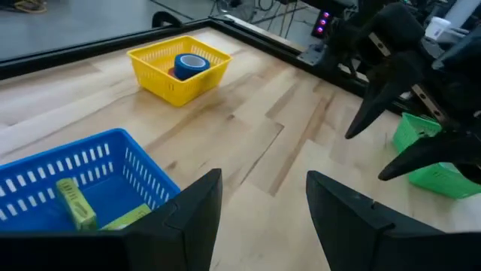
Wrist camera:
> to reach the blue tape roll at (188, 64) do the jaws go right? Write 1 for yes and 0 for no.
0
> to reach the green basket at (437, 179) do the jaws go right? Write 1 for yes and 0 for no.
1
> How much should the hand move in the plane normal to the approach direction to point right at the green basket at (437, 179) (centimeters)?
31.9 cm right and 14.9 cm down
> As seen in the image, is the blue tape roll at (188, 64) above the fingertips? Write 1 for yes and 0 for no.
1
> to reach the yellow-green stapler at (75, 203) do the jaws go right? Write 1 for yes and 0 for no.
0
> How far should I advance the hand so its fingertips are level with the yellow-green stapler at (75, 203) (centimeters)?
Approx. 9.0 cm
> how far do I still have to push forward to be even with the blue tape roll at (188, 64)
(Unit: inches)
Approx. 13.9 in
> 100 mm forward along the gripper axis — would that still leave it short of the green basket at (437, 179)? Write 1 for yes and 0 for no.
1
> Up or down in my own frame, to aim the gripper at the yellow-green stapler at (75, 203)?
Down
